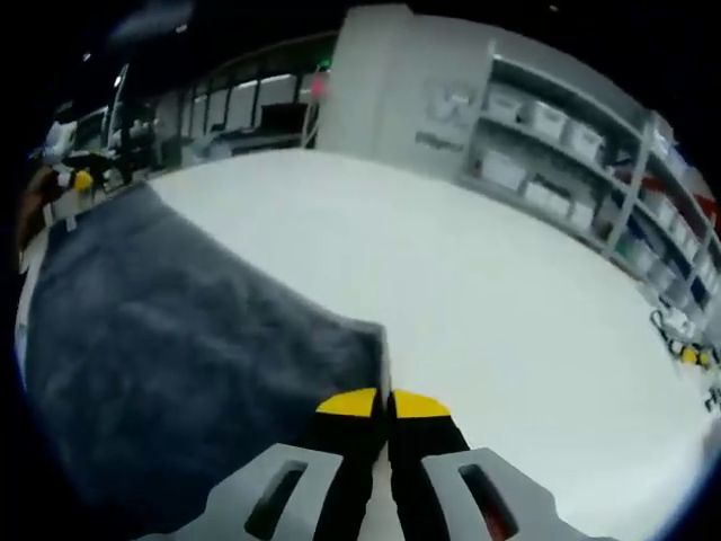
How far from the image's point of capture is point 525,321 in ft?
0.68

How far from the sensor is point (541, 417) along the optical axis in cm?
12.0

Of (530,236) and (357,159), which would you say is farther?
(357,159)

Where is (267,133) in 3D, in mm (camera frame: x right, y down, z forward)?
(-1155, -1591, 2040)

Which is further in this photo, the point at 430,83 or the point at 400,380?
the point at 430,83

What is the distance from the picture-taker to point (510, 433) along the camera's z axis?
0.11 metres

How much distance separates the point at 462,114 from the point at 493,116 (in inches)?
26.79

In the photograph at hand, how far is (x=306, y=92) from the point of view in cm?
260.7

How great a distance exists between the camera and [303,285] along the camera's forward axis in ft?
0.64

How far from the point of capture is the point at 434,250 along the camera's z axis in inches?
11.52

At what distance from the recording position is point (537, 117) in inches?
44.02

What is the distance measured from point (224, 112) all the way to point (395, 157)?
3813 mm

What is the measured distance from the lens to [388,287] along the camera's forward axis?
0.21 m

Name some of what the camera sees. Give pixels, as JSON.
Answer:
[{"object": "towel", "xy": [203, 339]}]

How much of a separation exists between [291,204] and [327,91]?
2597mm

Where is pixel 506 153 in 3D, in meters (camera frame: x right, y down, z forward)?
(1.289, -1.246, 1.849)

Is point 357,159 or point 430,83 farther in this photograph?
point 430,83

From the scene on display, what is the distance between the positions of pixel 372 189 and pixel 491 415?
0.46 m
